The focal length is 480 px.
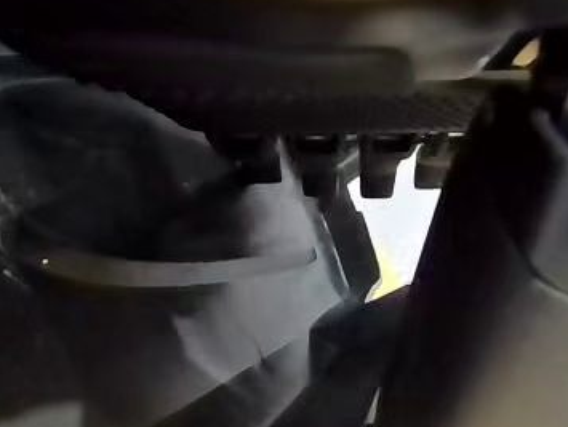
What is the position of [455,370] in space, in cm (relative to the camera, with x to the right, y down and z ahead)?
(2.2, 2.1, 6.0)

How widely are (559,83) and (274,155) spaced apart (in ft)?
0.23

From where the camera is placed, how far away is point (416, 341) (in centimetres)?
6.8

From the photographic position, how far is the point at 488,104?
5.9cm

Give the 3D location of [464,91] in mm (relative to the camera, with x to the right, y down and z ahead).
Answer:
(25, -17, 64)

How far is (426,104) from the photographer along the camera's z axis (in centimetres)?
6.9

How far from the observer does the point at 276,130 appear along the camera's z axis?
0.273ft

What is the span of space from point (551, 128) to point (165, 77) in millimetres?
46

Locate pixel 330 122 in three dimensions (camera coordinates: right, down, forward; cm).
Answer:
(0.8, -1.4, 7.7)

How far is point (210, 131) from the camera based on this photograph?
0.292 ft

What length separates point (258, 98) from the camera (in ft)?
0.23

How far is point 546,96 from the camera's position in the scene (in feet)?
0.17

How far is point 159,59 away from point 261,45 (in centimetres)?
1.3

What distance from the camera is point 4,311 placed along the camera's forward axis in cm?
10.4

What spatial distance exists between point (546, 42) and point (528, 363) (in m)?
0.04

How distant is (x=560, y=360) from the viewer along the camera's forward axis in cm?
5.3

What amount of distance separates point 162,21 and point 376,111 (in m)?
0.03

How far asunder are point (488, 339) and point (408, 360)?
17 millimetres
